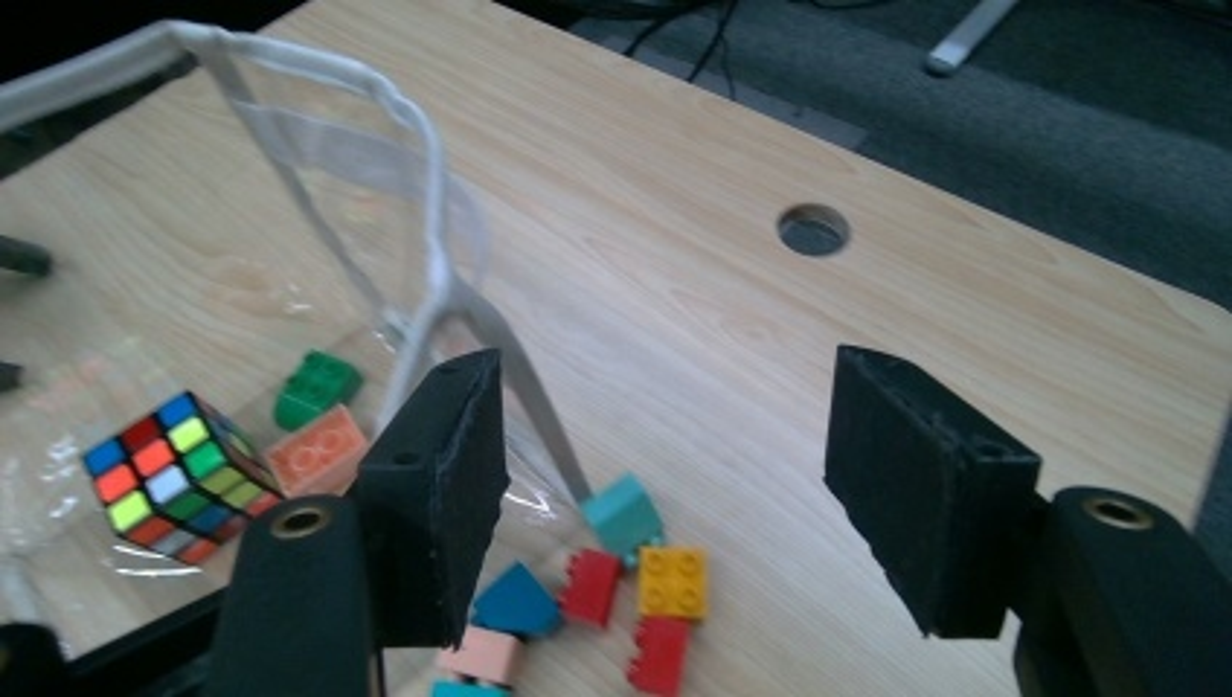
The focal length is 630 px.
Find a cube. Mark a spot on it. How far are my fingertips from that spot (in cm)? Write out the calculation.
Where the fingertips would meet: pixel (664, 386), depth: about 11.2 cm
Cube: pixel (178, 471), depth: about 30.0 cm
Ahead = object depth - fingertip depth = 30.0 - 11.2 = 18.8 cm
Right of the fingertips: about -21.7 cm
Down from the fingertips: about 5.2 cm
Straight-line distance = sqrt(ahead^2 + right^2 + down^2) = sqrt(18.8^2 + (-21.7)^2 + 5.2^2) = 29.2 cm
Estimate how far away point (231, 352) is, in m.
0.405
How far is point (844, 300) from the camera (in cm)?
40.2
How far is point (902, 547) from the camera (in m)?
0.080
